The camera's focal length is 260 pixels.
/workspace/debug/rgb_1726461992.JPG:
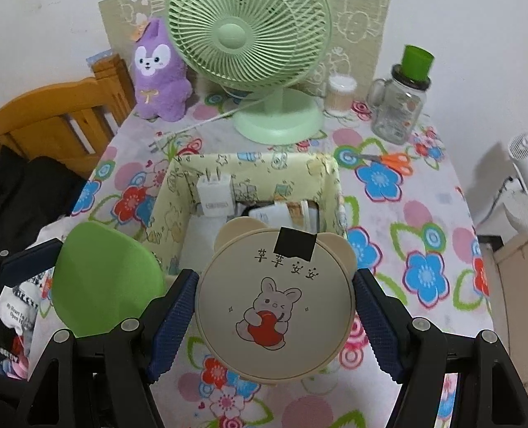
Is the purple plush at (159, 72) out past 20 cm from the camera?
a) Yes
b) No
a)
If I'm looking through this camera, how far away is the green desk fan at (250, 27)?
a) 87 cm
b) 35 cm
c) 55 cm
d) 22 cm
d)
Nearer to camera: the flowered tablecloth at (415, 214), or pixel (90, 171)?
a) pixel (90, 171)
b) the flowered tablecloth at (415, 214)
b)
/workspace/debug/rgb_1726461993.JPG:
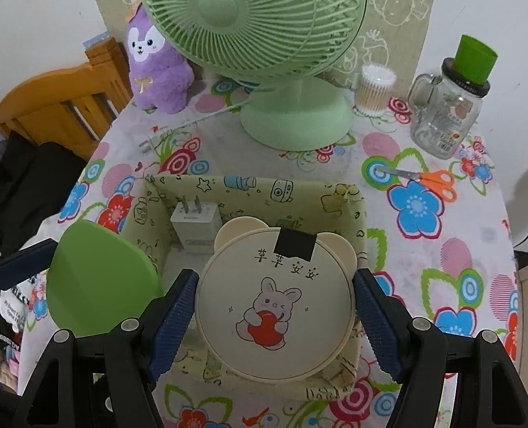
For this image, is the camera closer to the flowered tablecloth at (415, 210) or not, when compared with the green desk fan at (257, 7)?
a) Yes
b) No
b)
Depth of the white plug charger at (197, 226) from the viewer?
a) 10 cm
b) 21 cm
b)
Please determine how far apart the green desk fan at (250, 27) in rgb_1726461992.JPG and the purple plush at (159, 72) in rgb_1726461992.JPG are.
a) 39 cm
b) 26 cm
b)
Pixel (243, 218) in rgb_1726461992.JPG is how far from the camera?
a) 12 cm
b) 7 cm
a)
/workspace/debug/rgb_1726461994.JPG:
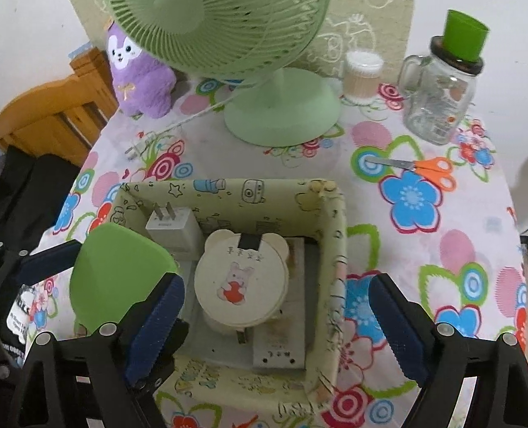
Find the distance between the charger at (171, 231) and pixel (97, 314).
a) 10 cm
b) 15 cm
a)
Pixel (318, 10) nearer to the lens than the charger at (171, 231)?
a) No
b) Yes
b)
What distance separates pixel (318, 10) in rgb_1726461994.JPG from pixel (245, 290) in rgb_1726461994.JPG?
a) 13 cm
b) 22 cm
b)
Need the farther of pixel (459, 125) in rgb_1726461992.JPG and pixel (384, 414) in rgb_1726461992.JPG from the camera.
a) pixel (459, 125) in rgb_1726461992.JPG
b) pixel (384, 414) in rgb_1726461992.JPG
a)
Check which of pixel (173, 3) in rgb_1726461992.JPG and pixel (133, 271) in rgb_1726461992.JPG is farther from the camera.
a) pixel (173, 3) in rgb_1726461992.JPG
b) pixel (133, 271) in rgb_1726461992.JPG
a)
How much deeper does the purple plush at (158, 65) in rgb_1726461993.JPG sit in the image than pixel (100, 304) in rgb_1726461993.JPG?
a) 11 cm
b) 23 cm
b)
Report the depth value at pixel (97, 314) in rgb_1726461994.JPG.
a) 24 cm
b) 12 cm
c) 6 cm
b)
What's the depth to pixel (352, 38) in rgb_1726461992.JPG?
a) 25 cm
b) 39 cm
b)
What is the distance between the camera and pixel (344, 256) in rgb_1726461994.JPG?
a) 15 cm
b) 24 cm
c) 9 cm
a)
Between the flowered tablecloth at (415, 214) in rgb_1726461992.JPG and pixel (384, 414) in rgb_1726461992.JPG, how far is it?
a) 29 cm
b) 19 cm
a)
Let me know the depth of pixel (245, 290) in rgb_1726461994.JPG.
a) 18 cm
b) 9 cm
a)
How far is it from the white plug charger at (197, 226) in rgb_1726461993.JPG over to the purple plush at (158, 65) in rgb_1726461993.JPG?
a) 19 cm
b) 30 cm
b)
